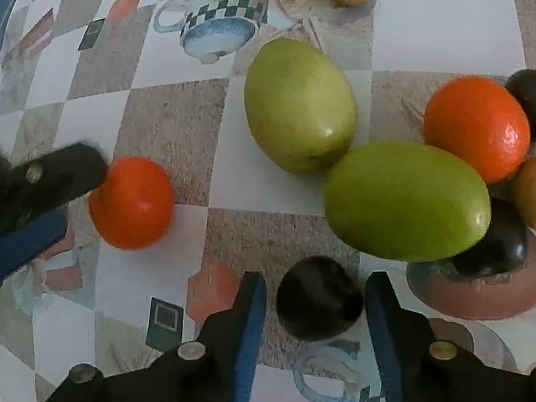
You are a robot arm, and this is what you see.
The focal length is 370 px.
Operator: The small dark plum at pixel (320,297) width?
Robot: About 3 cm
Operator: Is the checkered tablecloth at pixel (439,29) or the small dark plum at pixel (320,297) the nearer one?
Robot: The small dark plum
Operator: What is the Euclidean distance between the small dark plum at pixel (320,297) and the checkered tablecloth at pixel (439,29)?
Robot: About 12 cm
